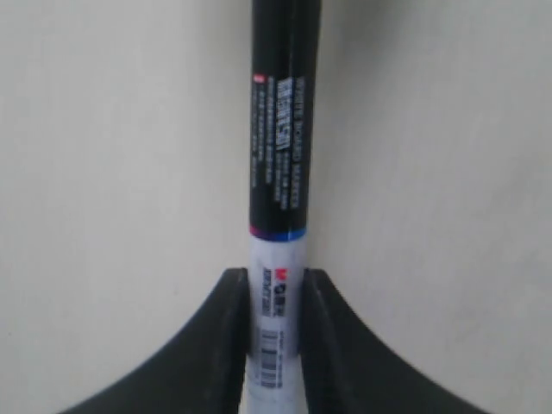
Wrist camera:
Let me know the depth of the marker near column 279, row 172. -> 0.091 meters.
Tell me the distance from the viewpoint to the spot at column 24, row 285. -> 0.247 meters.
Which one is more distant from the lens: the spot at column 133, row 180 or the spot at column 91, row 325? -> The spot at column 91, row 325.
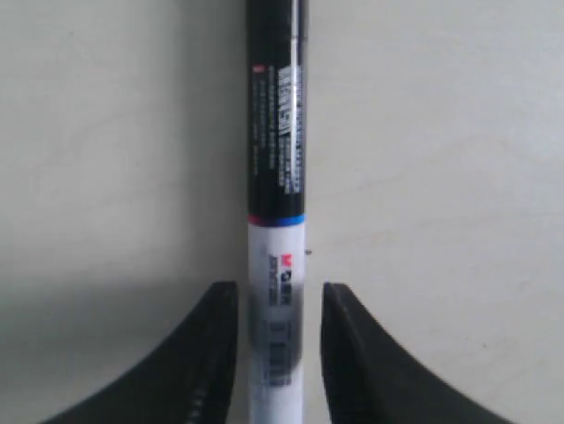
Let me know the depth of the spot at column 115, row 347. -> 0.135 meters.
Tell me the distance from the viewpoint to the marker near column 277, row 178. -> 0.112 meters.
Which one is more distant from the lens: the spot at column 353, row 311 or the spot at column 300, row 287? -> The spot at column 300, row 287.
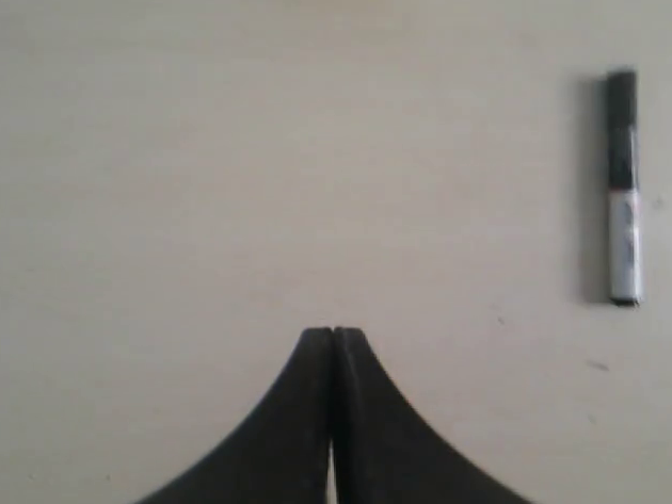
Let me know the depth of the marker near column 622, row 188. -> 0.318 meters.
Tell me the distance from the viewpoint to the spot at column 532, row 94. -> 0.317 meters.
